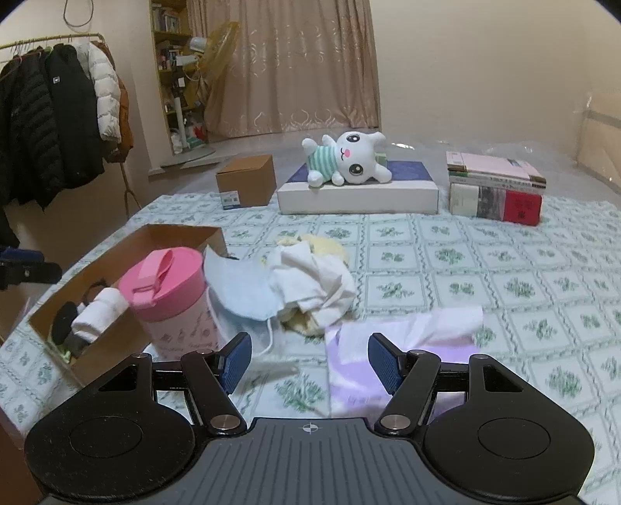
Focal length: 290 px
Prompt: i need the depth for the surface at (488, 199)
In centimetres, please. Return JSON.
Response: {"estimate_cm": 53.3}

Prompt: Now determine: the surface at (132, 348) or the surface at (155, 295), which is farther from the camera? Return JSON.
Response: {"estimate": "surface at (132, 348)"}

Prompt: Measure how far the surface at (488, 199) and the surface at (155, 295) are from each other. In centimetres, please. Return JSON.
Response: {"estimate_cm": 62.9}

Prompt: Out of the surface at (160, 90) and the surface at (308, 185), which is closer in? Return JSON.
Response: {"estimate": "surface at (308, 185)"}

Prompt: What's the camera's distance to the surface at (542, 289) (centimetres)? Return JSON.
Response: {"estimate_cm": 33.9}

Prompt: If I drew a straight line from the surface at (132, 348) to the surface at (366, 269), how long would it be (centimetres)? Return JSON.
Response: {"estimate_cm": 36.0}

Prompt: What distance separates the surface at (366, 269) from the camera (centimetres)? Return JSON.
Response: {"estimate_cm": 44.6}

